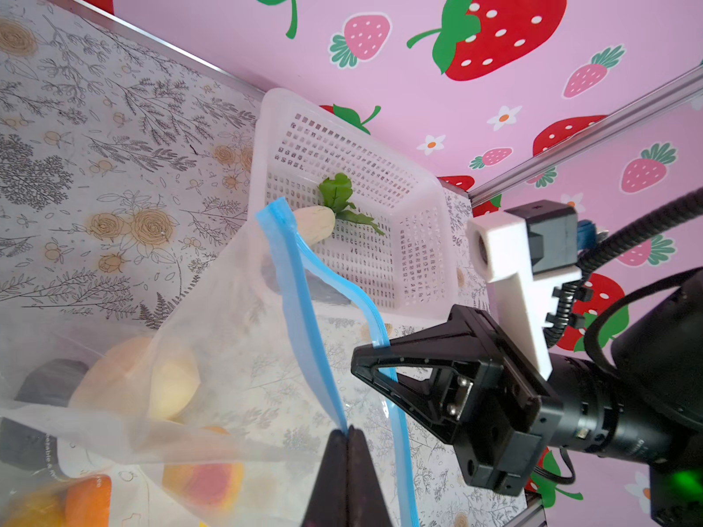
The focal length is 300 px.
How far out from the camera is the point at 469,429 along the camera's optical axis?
17.9 cm

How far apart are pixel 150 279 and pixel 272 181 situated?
0.693 feet

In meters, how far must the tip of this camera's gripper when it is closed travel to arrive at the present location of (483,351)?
0.115

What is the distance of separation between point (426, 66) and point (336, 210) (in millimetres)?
275

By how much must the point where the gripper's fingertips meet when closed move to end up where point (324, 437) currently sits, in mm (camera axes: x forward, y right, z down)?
(235, -28, 130)

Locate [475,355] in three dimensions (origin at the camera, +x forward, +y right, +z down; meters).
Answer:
(0.171, 0.072, 0.051)

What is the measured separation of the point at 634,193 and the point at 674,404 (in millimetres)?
653

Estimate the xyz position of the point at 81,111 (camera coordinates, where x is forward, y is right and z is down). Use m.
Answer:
(0.334, -0.303, -0.159)

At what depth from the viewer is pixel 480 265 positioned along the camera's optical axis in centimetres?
16.9

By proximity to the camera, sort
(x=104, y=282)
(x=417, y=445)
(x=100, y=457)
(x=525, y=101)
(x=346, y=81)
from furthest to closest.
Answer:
(x=525, y=101) > (x=346, y=81) > (x=417, y=445) > (x=104, y=282) > (x=100, y=457)

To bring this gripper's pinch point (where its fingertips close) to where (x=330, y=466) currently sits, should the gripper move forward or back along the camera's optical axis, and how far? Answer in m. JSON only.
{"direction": "back", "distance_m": 0.017}

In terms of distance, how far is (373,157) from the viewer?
0.493 meters

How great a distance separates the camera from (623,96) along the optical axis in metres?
0.608

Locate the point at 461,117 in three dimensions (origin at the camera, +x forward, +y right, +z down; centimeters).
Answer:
(62.2, 22.5, -27.9)

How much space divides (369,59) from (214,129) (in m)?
0.269

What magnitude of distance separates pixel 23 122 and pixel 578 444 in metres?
0.543

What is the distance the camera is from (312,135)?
0.438 m

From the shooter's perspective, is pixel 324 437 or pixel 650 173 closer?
pixel 324 437

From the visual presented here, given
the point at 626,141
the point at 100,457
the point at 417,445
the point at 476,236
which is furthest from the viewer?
the point at 626,141

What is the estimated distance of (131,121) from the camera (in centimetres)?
36.2

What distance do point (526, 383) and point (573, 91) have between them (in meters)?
0.654

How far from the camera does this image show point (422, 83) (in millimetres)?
545

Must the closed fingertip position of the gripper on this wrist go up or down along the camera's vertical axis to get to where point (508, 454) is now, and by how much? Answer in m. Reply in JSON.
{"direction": "down", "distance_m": 0.042}

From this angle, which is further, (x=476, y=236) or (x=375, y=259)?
(x=375, y=259)

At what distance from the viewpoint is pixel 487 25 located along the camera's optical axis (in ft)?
1.521

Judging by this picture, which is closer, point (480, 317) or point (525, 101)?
point (480, 317)

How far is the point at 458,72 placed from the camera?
0.530 metres
